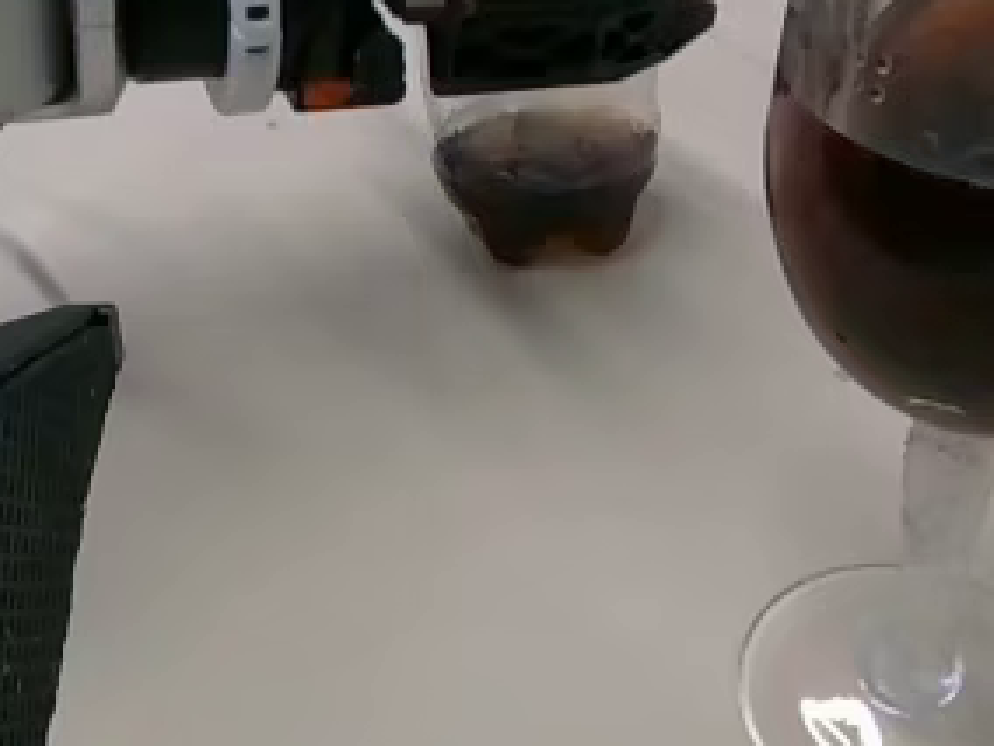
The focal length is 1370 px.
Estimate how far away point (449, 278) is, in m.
0.386
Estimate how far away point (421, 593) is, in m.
0.293
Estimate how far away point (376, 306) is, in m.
0.377
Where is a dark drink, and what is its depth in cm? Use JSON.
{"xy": [544, 183], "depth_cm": 37.5}
